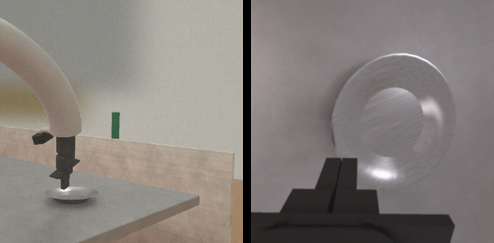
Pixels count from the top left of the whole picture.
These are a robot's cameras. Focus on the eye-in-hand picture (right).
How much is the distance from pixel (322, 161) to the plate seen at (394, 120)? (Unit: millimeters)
92 millimeters
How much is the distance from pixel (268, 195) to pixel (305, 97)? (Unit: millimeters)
106 millimeters
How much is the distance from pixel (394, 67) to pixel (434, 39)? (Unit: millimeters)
71 millimeters
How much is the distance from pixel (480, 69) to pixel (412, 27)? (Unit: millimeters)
112 millimeters
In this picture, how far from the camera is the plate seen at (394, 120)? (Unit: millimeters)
183 millimeters
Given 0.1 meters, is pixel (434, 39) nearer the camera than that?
nope
